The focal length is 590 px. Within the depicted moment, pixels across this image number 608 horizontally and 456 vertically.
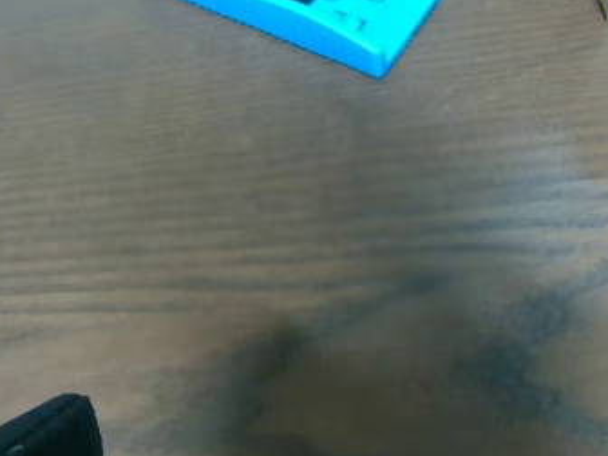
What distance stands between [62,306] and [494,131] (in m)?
0.168

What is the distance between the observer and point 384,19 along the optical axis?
9.09 inches

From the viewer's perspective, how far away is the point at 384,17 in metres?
0.231

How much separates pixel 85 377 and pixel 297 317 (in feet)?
0.243

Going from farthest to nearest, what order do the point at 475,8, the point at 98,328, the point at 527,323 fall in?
the point at 475,8, the point at 98,328, the point at 527,323

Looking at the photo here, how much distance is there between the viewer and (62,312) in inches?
8.60

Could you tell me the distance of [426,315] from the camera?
7.41 inches

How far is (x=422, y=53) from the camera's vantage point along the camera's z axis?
0.760 ft

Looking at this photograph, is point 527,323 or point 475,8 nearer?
point 527,323

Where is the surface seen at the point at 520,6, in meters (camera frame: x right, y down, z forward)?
(0.089, -0.091, 0.231)

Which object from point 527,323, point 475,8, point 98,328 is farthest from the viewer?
point 475,8

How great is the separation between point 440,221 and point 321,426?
78 mm

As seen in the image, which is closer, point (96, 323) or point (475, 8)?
point (96, 323)

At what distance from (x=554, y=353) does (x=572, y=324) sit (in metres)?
0.011

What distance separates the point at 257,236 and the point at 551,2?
0.151 metres

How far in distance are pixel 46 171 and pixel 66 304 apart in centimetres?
6.0

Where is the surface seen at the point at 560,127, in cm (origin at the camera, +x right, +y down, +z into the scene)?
(9.4, -3.7, 20.5)

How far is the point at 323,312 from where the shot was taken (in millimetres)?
197

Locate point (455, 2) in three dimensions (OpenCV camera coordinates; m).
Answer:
(0.063, -0.094, 0.239)

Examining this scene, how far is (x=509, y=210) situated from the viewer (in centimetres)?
19.7

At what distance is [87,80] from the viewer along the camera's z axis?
26.3cm

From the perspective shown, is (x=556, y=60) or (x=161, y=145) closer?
(x=556, y=60)

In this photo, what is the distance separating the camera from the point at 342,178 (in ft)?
0.709
